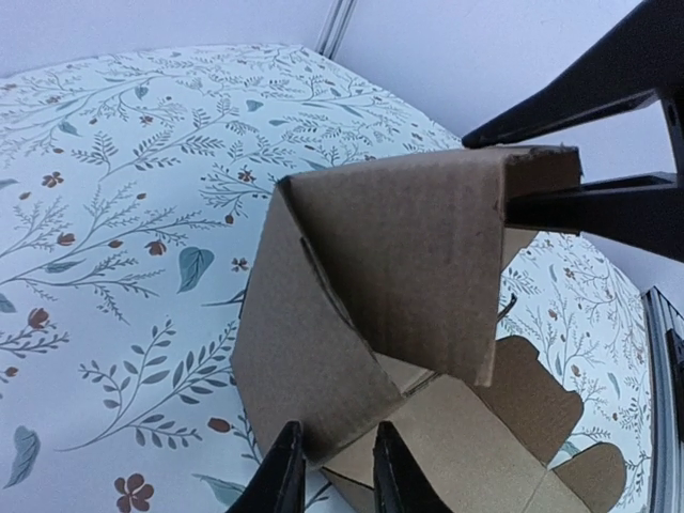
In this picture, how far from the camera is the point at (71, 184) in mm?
about 194 millimeters
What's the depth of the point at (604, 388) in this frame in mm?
about 236 millimeters
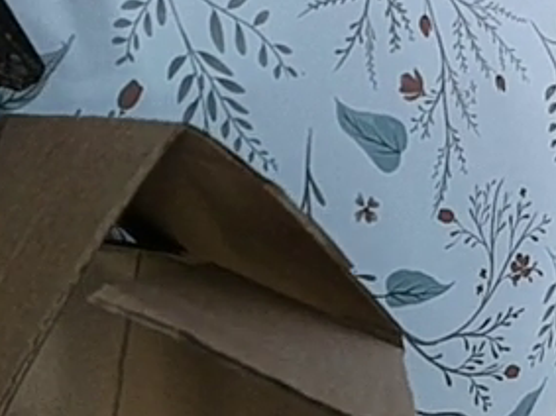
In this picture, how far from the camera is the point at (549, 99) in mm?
about 278 millimeters
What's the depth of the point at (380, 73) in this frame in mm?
about 236 millimeters
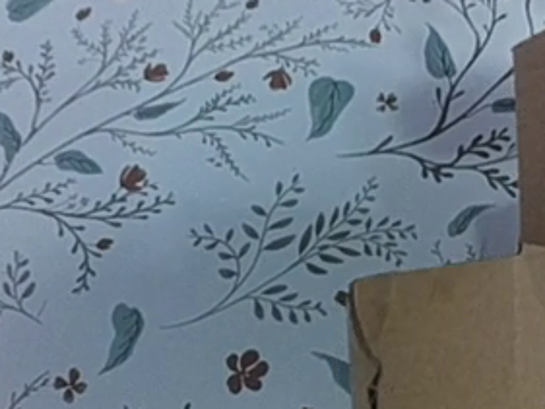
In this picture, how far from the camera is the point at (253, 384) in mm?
about 240 millimeters
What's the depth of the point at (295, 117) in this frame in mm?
about 286 millimeters
